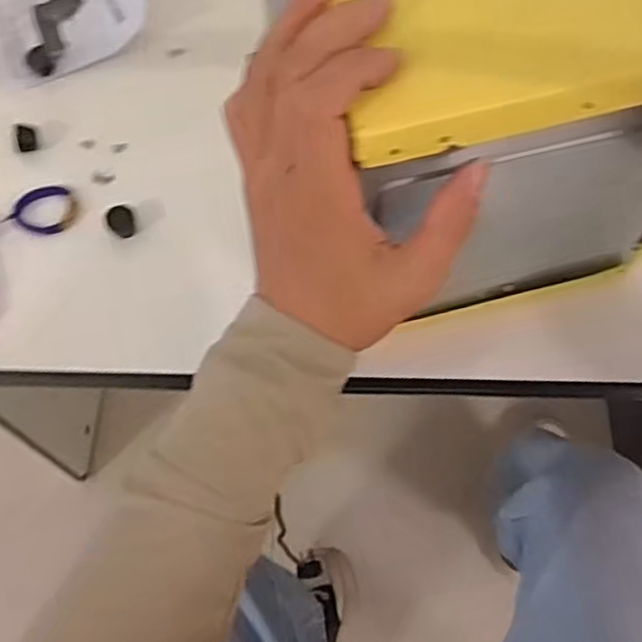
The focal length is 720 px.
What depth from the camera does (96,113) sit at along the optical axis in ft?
1.681

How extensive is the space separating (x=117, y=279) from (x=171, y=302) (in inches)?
1.54

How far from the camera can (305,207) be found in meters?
0.276

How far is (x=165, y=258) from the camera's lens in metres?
0.462

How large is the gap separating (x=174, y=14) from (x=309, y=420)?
37.1 cm

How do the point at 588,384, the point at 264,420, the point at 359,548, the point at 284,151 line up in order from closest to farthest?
the point at 284,151
the point at 264,420
the point at 588,384
the point at 359,548

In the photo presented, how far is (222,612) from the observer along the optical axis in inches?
11.98

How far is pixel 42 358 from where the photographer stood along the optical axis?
16.88 inches

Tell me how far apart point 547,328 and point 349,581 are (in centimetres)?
74.7

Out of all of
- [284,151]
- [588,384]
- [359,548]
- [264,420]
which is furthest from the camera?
[359,548]

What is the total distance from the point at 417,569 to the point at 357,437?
22.2cm

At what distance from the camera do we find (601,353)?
0.415 meters

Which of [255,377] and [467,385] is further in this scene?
[467,385]

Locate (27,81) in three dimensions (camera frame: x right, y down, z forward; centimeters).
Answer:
(-20.8, -17.0, 52.5)

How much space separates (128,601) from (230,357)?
0.104 metres

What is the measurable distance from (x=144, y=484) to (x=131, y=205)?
0.223 metres

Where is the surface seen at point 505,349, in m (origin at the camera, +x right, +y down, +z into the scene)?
(0.114, 0.018, 0.438)

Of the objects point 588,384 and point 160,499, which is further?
point 588,384

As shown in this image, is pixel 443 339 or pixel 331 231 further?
pixel 443 339

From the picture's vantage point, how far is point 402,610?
1.072 meters

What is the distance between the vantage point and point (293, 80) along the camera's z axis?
0.866ft

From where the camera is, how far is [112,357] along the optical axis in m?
0.432

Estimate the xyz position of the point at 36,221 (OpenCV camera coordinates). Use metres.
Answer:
(-0.180, -0.063, 0.467)
